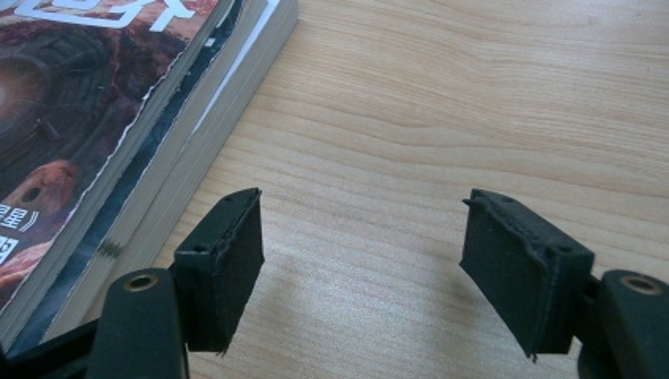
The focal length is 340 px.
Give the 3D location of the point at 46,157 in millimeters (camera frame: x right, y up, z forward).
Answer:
(-88, 10, 104)

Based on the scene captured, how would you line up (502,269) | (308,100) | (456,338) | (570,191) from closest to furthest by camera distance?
(502,269), (456,338), (570,191), (308,100)

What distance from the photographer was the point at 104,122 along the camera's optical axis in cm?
10.9

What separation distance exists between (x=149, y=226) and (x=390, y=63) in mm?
126

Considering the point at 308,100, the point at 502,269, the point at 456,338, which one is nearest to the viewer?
the point at 502,269

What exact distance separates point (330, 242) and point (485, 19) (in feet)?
0.47

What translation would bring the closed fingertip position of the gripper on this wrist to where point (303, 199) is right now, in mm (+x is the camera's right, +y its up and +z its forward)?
(-20, 2, 20)

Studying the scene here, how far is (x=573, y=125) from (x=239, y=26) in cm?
14.4

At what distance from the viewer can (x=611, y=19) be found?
17.2cm

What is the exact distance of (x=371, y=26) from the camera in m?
0.18

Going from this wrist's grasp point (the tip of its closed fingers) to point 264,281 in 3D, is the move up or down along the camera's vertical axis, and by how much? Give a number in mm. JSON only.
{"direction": "down", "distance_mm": 25}

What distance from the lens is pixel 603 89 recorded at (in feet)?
0.49

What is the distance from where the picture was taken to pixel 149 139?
0.11m

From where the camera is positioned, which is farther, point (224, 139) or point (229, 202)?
point (224, 139)

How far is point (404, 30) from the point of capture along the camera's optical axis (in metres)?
0.18

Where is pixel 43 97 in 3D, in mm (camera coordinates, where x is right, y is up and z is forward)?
(-101, 32, 118)

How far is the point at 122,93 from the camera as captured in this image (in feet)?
0.38

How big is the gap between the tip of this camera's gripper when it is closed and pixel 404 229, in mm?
22

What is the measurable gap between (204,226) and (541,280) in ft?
0.23

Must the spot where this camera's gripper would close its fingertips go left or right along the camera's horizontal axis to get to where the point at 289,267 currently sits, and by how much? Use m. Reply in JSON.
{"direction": "left", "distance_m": 0.024}

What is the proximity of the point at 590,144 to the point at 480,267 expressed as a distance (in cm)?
9.1

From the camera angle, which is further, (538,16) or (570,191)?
(538,16)

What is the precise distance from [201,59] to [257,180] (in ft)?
0.17

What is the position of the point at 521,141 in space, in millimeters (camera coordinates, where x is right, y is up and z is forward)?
(76, 19, 139)

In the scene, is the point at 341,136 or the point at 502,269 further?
the point at 341,136

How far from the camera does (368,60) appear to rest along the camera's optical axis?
0.17 metres

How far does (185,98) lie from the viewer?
120 mm
